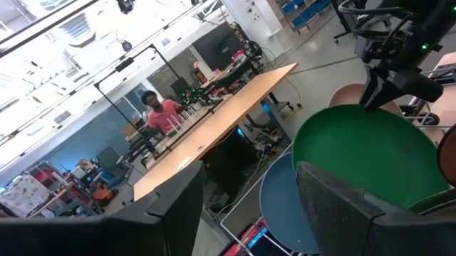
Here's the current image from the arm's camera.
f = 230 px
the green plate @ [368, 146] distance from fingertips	41.5 cm
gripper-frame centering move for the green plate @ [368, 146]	right by 25.2 cm / down by 12.4 cm
